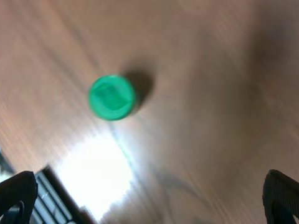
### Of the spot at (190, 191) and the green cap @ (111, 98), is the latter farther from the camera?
No

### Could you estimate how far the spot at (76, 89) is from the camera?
Roughly 37.0 cm

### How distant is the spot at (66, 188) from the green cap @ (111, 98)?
Roughly 21.2 cm

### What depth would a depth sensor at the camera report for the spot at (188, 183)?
Roughly 35.9 cm

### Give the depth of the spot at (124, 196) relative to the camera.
Roughly 36.3 cm

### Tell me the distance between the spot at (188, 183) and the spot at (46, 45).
Roughly 36.7 cm

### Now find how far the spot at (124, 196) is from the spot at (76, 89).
Roughly 21.6 cm

